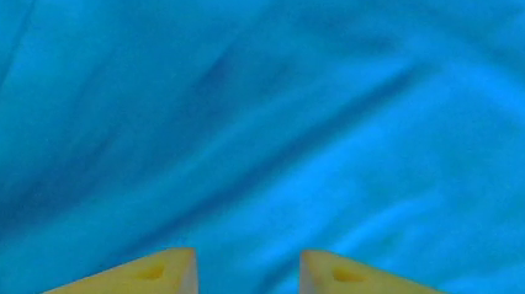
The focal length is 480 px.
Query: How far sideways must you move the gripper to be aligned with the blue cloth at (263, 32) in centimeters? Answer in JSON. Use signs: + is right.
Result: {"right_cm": 0.7}
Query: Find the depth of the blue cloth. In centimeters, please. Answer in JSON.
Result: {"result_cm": 24.4}
